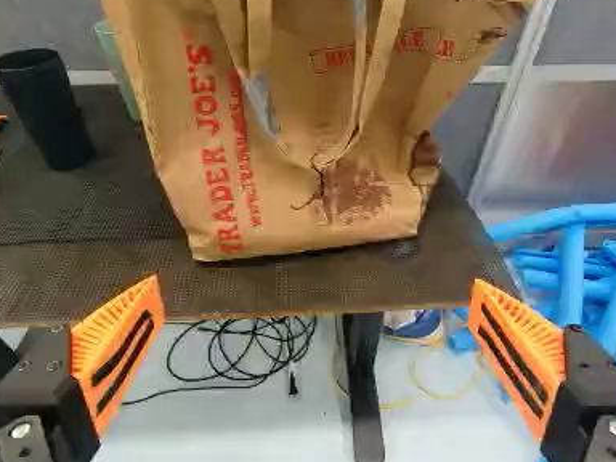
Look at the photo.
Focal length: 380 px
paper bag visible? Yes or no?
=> Yes.
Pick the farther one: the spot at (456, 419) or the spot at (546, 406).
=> It's the spot at (456, 419).
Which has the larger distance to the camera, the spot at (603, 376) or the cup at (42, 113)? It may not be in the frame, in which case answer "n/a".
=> It's the cup at (42, 113).
